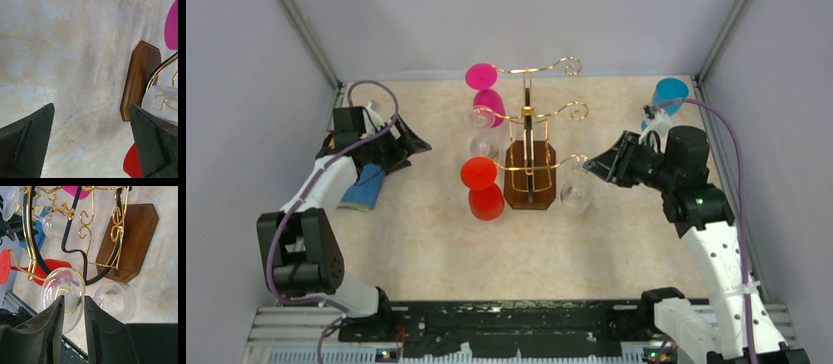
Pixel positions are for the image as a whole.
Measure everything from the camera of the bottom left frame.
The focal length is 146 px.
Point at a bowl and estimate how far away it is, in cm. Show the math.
Position in the image: (115, 301)
Edge pixels: (100, 286), (135, 311)
Span in the image = √((135 − 100)² + (311 − 286)²) = 43 px
Actual span ≈ 12.0 cm
Distance from the camera = focal length × actual span / span in the image = 146 × 12.0 / 43 = 40.7 cm
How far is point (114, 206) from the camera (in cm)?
44.8
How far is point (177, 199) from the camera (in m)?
0.334
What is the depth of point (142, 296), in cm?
35.1
